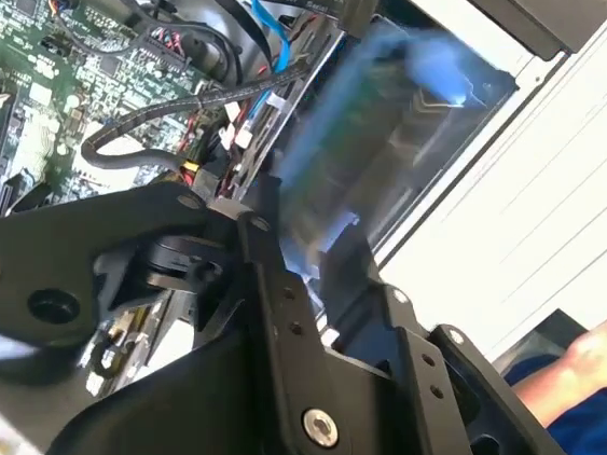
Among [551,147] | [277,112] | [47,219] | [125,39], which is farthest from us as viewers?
[551,147]

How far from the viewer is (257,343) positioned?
0.079 metres

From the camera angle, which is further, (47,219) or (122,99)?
(122,99)

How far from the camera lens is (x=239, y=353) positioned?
8.0 cm

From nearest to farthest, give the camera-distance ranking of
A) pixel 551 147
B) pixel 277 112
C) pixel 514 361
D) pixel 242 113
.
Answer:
pixel 277 112, pixel 242 113, pixel 551 147, pixel 514 361

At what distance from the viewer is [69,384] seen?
65mm

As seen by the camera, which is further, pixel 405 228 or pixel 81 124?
pixel 81 124

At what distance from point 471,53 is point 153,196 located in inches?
5.32

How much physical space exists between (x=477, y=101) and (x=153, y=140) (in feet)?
0.775

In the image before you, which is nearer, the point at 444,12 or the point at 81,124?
the point at 444,12

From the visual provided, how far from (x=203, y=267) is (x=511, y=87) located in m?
0.140

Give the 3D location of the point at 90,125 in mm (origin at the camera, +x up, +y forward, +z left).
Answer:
(76, 312, 159)

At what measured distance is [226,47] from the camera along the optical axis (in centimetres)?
29.9

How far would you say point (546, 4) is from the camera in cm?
15.2

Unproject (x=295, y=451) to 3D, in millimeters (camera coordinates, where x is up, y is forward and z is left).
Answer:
(-32, 59, 1)

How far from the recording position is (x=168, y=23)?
278mm

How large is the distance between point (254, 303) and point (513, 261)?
38.0 centimetres

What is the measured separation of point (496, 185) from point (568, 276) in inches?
5.23

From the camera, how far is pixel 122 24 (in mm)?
288

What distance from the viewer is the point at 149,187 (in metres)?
0.104

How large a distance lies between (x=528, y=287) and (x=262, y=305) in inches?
16.13

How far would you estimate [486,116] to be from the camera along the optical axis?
179 millimetres

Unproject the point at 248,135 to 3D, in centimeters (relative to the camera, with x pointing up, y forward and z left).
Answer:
(5.7, 26.5, 3.4)
